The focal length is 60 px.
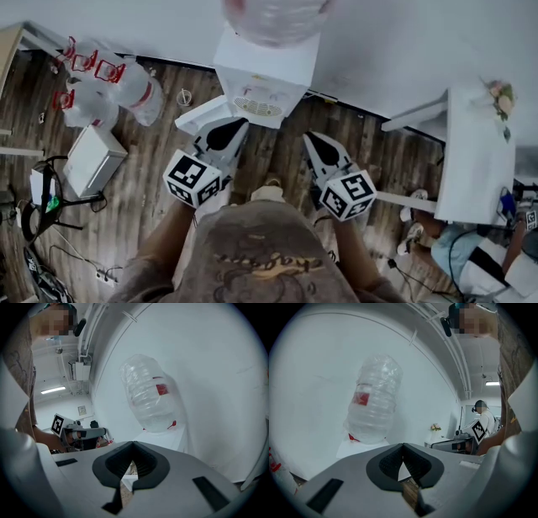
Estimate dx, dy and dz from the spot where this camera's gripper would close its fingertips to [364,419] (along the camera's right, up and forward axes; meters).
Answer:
(-0.178, 0.015, 0.144)

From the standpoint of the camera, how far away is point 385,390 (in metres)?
0.292

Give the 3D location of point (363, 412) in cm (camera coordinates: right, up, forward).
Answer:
(-17.3, -0.6, 24.9)

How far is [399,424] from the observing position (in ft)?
2.136

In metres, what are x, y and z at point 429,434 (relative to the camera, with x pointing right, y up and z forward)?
(0.444, -0.413, 0.999)

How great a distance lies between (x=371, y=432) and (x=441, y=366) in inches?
78.28

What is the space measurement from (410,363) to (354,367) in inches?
25.77

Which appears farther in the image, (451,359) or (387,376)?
(451,359)

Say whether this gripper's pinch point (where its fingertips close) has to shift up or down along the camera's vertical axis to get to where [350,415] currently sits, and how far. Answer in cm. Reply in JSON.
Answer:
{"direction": "up", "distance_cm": 2.9}

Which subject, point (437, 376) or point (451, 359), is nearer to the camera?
point (437, 376)

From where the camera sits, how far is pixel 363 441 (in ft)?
0.919

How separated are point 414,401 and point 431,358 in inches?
42.73

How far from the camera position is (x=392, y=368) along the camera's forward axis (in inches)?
11.28

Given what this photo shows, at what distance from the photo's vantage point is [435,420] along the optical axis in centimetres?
108.5

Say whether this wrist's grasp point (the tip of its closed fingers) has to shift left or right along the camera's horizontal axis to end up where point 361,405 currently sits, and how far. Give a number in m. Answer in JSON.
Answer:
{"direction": "left", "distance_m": 0.188}

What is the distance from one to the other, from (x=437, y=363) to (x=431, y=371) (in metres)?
0.556

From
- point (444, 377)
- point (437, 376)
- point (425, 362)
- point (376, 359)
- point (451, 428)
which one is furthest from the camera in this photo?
point (451, 428)

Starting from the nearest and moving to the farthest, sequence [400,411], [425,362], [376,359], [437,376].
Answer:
[376,359]
[400,411]
[425,362]
[437,376]

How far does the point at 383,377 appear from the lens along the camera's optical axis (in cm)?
27.4

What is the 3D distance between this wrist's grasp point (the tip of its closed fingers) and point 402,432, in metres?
0.602

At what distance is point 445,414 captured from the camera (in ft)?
4.626

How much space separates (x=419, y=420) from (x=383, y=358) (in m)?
0.762

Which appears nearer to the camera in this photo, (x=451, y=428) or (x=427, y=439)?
(x=427, y=439)

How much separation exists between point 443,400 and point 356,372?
1.590 metres

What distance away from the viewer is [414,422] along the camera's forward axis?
2.547ft

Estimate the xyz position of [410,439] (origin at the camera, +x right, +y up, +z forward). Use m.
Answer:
(0.090, -0.362, 0.753)

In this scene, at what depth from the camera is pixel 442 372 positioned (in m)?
1.325
